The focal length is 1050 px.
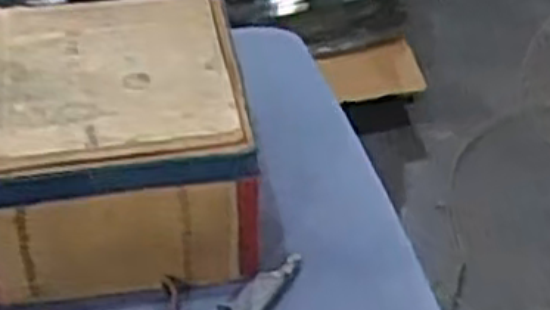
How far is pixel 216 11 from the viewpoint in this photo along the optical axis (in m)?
0.876

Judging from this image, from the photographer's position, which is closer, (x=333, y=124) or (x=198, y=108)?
(x=198, y=108)

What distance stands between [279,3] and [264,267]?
4.250 ft

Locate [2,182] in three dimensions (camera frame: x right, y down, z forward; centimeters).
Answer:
(-18.3, 1.8, 70.2)

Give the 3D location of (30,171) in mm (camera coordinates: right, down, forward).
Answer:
(-166, 12, 710)

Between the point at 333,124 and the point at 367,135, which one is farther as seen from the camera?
the point at 367,135

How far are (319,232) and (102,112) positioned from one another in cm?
21.2

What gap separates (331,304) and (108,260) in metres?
0.170

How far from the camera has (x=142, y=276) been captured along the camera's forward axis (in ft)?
2.575

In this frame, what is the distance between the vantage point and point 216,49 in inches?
32.76

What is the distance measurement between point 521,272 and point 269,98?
0.998m

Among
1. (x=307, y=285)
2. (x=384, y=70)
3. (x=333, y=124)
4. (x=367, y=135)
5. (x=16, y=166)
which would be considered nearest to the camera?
(x=16, y=166)

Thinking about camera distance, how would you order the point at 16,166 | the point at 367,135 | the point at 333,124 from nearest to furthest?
the point at 16,166
the point at 333,124
the point at 367,135

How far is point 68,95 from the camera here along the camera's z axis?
30.81 inches

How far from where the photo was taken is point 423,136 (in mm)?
2080

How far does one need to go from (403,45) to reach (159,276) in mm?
1621

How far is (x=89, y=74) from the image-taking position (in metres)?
0.794

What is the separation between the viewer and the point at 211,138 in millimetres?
733

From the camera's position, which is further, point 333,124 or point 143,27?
point 333,124

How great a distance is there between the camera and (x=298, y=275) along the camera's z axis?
0.800 metres

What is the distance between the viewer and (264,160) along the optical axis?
0.885 m

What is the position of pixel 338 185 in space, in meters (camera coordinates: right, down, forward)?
(0.055, 0.026, 0.911)

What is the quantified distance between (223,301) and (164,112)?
0.478ft
